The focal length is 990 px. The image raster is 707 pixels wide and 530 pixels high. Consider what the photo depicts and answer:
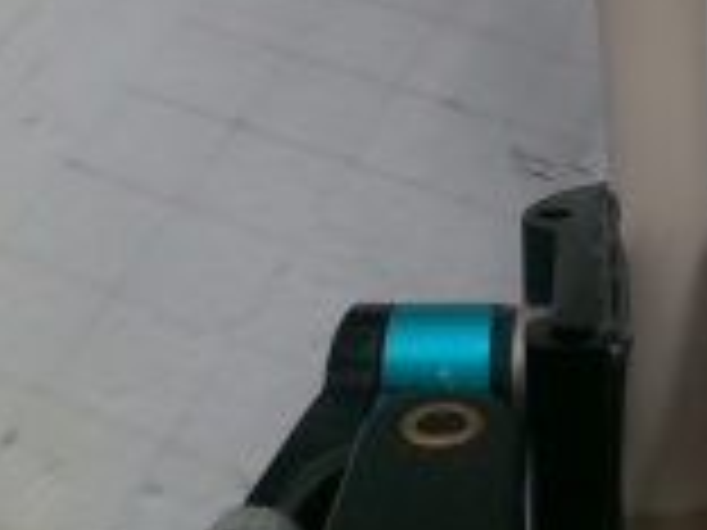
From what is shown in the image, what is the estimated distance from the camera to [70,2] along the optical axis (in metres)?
0.22

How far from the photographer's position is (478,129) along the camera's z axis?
186mm

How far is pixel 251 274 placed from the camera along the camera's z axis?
17.7cm

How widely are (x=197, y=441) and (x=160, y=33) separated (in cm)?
9.1

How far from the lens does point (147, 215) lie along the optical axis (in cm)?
18.8

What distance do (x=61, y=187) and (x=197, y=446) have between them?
60 mm

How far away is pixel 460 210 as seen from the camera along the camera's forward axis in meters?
0.18

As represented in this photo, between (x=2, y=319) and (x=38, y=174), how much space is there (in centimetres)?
3.0

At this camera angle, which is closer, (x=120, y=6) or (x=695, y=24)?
(x=695, y=24)

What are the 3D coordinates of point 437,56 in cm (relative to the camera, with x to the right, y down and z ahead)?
(1.7, -4.2, 19.7)

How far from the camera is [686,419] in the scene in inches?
3.73

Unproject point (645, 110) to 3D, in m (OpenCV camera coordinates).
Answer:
(0.033, -0.017, 0.106)

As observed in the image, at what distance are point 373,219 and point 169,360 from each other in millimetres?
41

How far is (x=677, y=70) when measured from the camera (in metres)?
0.11

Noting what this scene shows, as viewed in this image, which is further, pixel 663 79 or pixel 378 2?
pixel 378 2

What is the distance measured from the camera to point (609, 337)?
0.07 metres

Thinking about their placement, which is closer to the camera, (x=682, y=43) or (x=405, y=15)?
(x=682, y=43)
